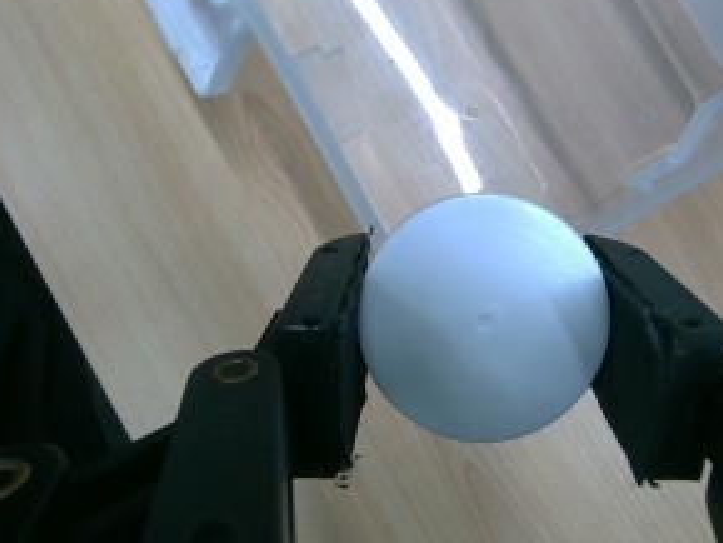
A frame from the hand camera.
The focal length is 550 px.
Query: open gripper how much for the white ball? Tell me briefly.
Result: Maybe 4 cm.
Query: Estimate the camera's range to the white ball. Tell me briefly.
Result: Roughly 8 cm from the viewpoint.
